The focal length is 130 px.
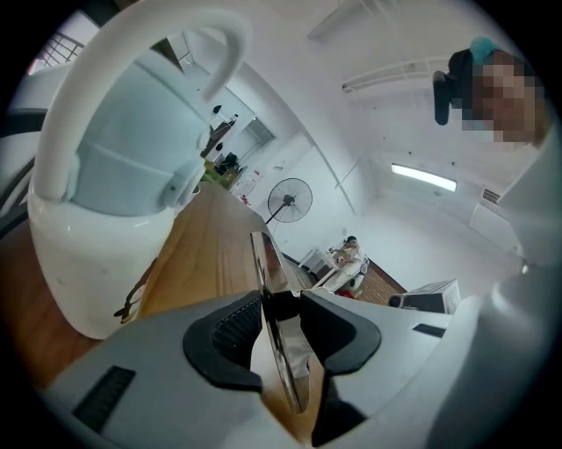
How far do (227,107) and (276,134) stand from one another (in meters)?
1.590

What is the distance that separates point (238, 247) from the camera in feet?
1.223

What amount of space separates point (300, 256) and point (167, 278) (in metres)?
3.392

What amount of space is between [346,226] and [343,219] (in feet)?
1.003

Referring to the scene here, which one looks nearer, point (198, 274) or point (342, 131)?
point (198, 274)

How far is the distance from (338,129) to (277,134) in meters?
1.987

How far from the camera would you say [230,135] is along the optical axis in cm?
318.0

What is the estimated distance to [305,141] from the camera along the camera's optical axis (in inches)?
103.09

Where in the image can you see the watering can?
(106, 246)

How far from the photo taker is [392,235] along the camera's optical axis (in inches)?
105.95

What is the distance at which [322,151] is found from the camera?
2.268 meters

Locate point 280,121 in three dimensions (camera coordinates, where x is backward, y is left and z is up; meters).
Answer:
(-3.331, 0.004, 3.039)

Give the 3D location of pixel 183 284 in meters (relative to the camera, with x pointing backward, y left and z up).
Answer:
(-0.153, 0.139, -0.086)

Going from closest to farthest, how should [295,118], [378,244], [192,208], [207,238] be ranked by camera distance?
[207,238], [192,208], [295,118], [378,244]

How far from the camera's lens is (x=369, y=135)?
229.8 centimetres

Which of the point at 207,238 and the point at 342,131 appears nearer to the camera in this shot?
the point at 207,238

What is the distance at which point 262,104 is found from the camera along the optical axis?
2.961 m

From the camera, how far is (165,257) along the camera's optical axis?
0.527ft
